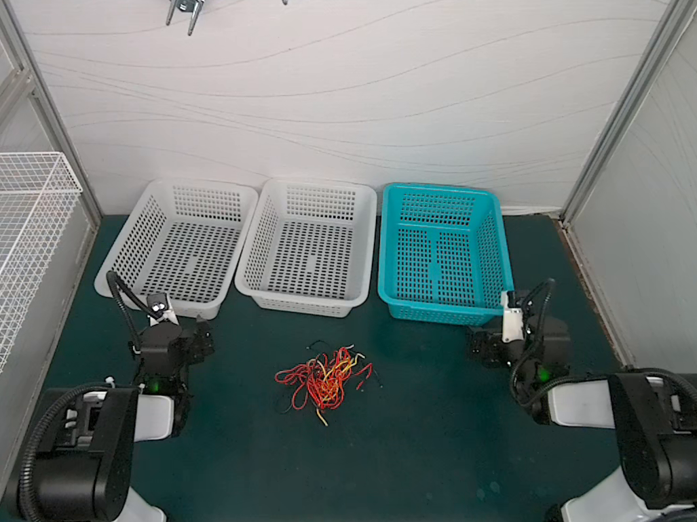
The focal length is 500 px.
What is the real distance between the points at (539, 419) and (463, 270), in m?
0.462
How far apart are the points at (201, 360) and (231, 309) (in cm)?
19.3
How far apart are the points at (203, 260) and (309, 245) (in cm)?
24.9
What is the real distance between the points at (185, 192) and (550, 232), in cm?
90.8
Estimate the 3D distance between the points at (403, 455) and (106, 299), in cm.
62.9
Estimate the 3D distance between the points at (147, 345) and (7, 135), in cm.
51.9
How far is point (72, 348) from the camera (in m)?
1.016
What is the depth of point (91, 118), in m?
1.057
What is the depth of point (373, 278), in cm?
99.7
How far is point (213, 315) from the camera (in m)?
1.041
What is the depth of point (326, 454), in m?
0.882
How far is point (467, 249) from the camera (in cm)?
118.1
